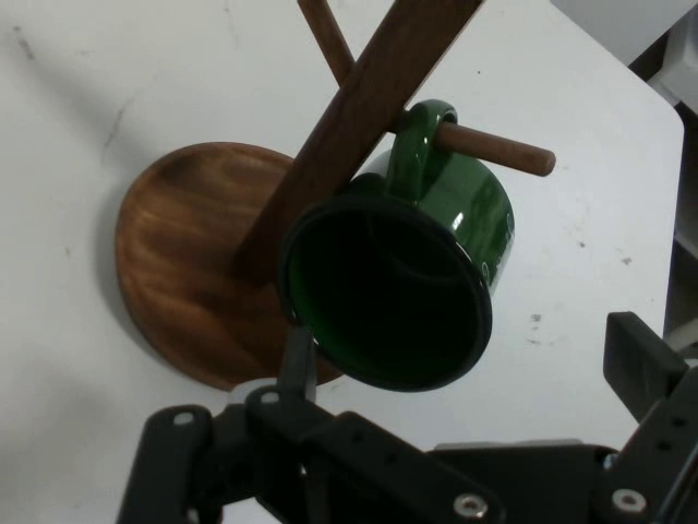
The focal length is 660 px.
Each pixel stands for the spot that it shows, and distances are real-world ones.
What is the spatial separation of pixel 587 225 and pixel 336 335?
319 millimetres

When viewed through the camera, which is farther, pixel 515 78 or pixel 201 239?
pixel 515 78

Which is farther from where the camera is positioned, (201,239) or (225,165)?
(225,165)

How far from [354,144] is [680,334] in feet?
3.970

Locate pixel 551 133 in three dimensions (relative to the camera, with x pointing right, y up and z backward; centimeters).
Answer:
(18.0, 11.4, -59.4)

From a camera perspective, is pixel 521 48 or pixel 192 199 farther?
pixel 521 48

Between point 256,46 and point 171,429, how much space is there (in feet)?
1.234

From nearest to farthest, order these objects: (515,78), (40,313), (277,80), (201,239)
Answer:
(40,313) < (201,239) < (277,80) < (515,78)

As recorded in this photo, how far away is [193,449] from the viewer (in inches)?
4.70

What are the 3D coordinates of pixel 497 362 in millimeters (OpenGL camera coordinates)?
(92, -64, -412)

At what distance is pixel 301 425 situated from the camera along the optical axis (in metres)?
0.124

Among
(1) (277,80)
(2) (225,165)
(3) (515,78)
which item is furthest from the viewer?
(3) (515,78)

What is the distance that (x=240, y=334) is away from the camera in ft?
1.016

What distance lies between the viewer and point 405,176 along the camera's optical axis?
0.818 ft

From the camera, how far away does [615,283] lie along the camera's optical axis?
519 mm

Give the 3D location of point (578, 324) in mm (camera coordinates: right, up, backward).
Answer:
(162, -45, -470)

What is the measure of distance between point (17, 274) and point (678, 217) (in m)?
1.289

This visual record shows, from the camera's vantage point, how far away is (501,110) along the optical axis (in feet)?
1.880

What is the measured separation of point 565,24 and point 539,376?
462 millimetres

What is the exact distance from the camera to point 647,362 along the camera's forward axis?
0.516 feet

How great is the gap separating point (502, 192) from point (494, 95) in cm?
31.8

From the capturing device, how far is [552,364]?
0.435 meters

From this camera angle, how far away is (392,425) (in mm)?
345
